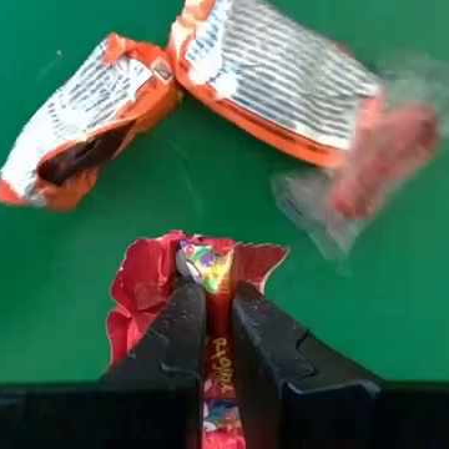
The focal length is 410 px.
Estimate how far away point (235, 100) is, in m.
0.128
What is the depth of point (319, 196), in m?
0.146
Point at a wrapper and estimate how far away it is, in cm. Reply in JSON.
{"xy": [119, 95], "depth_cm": 13.1}
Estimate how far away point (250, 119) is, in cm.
13.0
